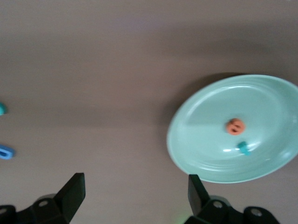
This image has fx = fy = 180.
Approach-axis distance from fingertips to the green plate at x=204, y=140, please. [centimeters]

12.9 cm

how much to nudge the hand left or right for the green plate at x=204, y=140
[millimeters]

101 mm to the right

